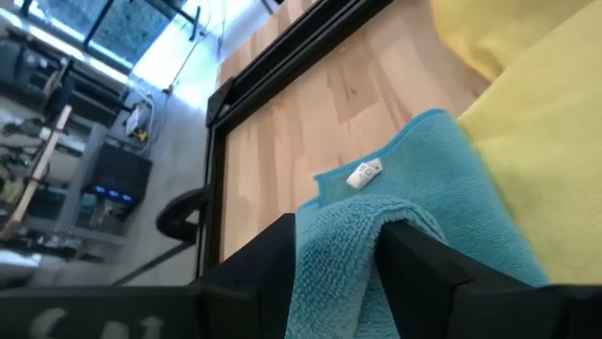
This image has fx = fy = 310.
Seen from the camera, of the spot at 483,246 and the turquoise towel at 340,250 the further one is the spot at 483,246.
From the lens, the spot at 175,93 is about 359cm away.
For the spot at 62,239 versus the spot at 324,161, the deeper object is the spot at 62,239.
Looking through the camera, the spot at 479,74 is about 21cm away.
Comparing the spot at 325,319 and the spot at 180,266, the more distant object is the spot at 180,266.
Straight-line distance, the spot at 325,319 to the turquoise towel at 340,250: 2cm.
